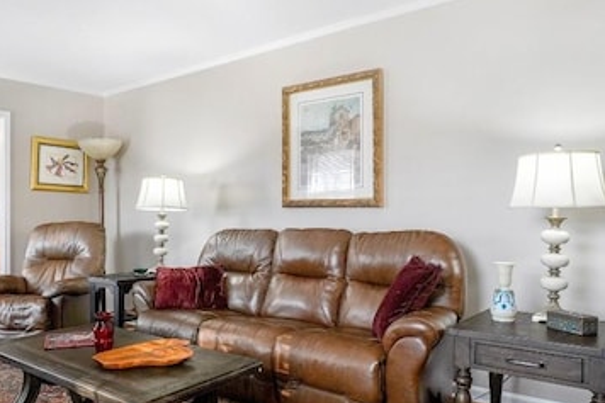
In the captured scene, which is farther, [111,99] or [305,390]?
[111,99]

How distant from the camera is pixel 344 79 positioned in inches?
140

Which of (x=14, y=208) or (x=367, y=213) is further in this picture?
(x=14, y=208)

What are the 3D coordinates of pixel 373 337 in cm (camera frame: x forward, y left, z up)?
(265, -34, -69)

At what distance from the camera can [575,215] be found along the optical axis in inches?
110

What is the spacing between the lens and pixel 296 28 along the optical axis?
145 inches

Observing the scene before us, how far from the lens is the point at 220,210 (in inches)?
168

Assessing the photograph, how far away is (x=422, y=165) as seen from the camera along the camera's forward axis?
3276mm

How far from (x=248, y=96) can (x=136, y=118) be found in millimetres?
1450

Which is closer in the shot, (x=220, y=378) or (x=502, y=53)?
(x=220, y=378)

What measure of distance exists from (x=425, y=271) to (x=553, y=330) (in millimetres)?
629

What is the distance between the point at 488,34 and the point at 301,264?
5.65 feet

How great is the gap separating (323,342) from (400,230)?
3.31ft

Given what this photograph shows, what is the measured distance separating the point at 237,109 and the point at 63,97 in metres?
2.00

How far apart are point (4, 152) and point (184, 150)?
1661 mm

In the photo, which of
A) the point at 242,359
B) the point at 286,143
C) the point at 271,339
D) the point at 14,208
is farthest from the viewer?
the point at 14,208

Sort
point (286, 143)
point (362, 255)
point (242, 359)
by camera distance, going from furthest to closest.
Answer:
point (286, 143) → point (362, 255) → point (242, 359)

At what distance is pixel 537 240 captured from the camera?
2894 millimetres

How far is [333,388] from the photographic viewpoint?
7.94 ft

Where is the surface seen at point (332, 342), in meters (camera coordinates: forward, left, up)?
(2.49, -0.13, -0.67)

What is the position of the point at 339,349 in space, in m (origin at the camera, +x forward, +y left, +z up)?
(2.44, -0.16, -0.69)

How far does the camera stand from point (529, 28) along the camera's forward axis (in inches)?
116

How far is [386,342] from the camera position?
239cm
